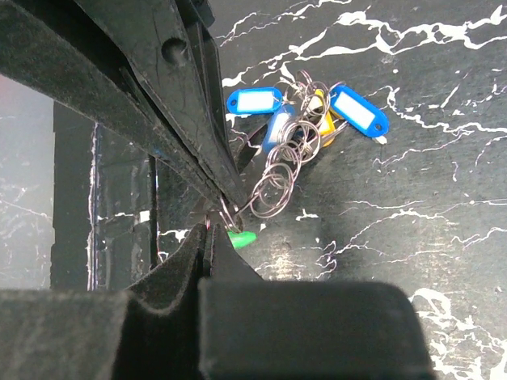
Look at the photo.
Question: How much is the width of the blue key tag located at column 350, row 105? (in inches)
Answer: 0.7

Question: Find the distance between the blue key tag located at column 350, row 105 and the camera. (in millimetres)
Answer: 249

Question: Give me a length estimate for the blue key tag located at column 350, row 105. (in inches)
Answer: 1.9

